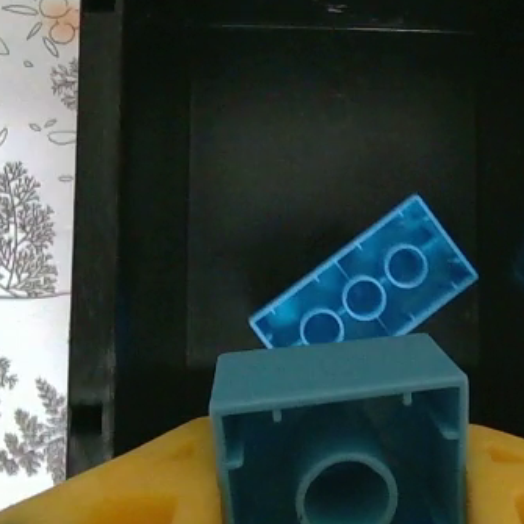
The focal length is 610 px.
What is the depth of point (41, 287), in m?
0.202
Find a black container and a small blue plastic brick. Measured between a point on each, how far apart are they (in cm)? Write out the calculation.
Black container: at (323, 38), depth ≈ 20.9 cm
Small blue plastic brick: at (340, 440), depth ≈ 7.8 cm
Difference in the image plane ≈ 9.3 cm
Depth difference = 20.9 − 7.8 = 13.1 cm
Total distance = √(difference in the image plane² + depth difference²) = √(9.3² + 13.1²) = 16.1 cm
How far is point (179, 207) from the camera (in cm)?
19.0
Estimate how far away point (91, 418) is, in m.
0.125
